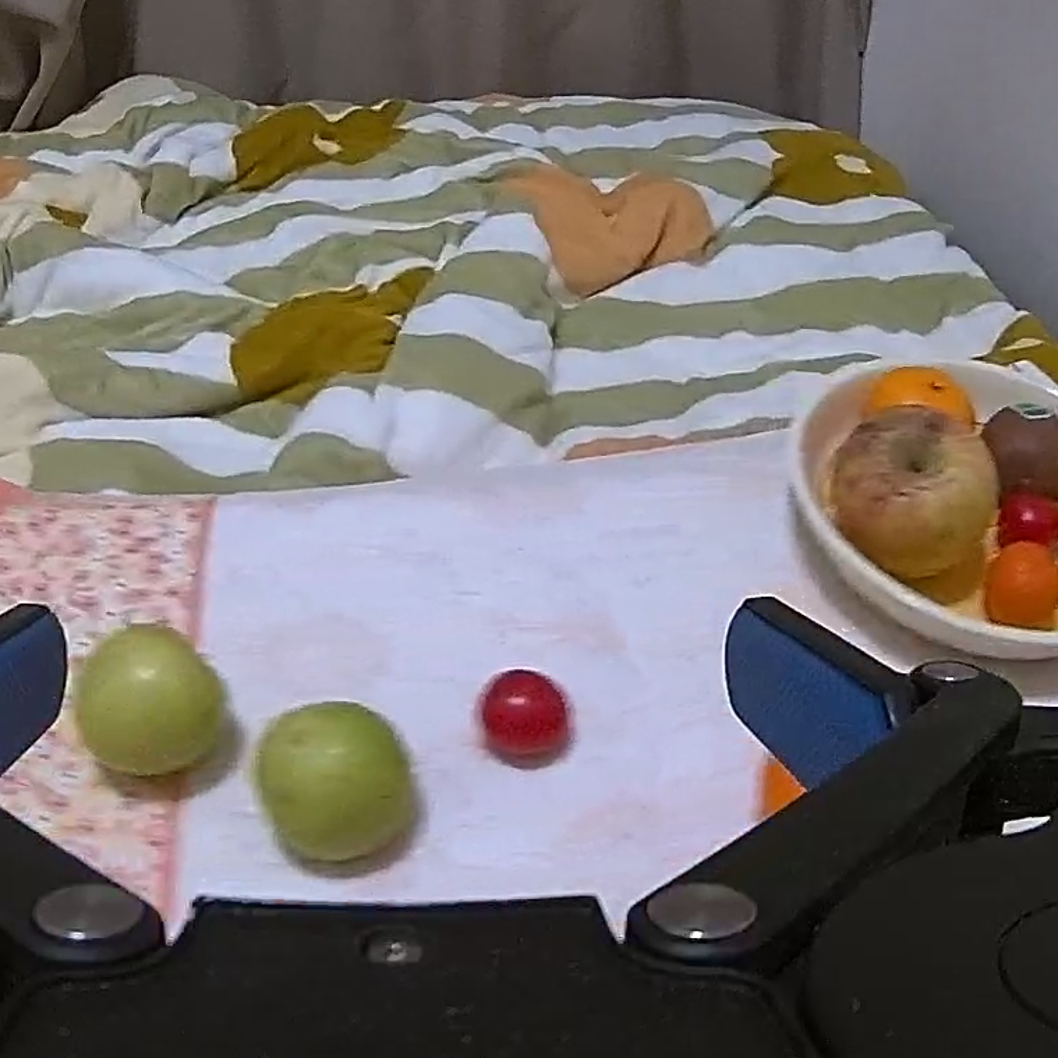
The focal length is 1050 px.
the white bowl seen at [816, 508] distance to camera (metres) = 0.403
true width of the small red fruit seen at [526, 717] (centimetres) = 3.3
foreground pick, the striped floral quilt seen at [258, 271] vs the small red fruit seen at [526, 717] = small red fruit
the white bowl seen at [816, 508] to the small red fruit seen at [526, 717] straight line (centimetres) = 15.4
